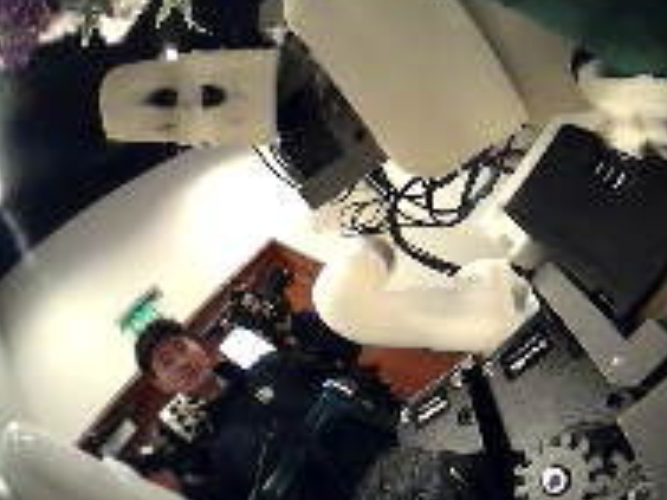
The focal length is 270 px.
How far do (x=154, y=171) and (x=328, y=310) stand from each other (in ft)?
7.831

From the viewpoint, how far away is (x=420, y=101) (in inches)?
2.76

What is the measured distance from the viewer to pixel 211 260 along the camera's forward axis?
5.725ft

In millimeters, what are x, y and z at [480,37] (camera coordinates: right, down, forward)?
(43, -63, 56)

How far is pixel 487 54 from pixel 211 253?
1.925 metres

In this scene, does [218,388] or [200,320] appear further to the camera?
[200,320]

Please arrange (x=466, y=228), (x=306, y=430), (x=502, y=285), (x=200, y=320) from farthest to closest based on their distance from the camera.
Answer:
(x=466, y=228)
(x=200, y=320)
(x=306, y=430)
(x=502, y=285)

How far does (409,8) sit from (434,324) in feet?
1.180

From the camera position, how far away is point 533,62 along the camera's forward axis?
5.6 cm

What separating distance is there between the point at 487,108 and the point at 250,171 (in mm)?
2425

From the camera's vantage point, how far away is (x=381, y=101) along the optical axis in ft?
0.235

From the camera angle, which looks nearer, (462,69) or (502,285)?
(462,69)

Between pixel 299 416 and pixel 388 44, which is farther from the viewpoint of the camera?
pixel 299 416

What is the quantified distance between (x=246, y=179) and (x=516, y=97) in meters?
2.367

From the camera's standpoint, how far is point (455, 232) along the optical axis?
1.927 m

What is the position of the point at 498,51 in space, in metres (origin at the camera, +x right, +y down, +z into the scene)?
(0.050, -0.061, 0.058)

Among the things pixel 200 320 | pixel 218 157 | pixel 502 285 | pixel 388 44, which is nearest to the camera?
pixel 388 44

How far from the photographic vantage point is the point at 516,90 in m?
0.063

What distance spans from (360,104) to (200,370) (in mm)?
816

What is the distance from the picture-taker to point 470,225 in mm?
1907

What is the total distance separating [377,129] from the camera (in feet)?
0.254

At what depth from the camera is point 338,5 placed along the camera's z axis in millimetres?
56

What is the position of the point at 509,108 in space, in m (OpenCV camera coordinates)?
(0.056, -0.045, 0.066)
